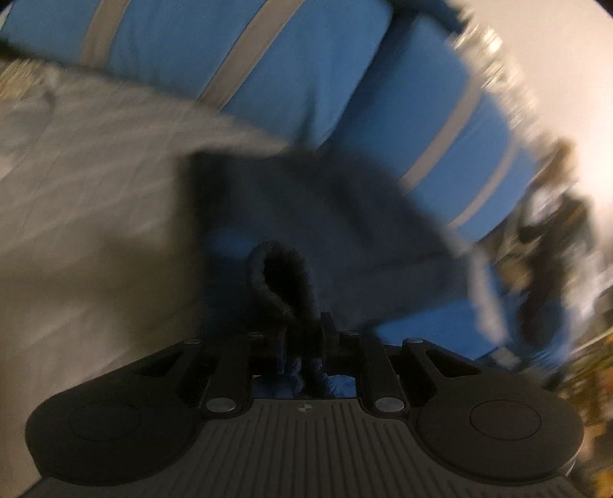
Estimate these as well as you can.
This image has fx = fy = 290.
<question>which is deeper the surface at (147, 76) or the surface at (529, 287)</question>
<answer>The surface at (529, 287)</answer>
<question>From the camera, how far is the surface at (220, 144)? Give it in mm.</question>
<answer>Roughly 347mm</answer>
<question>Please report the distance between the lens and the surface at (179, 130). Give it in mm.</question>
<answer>Roughly 315mm</answer>
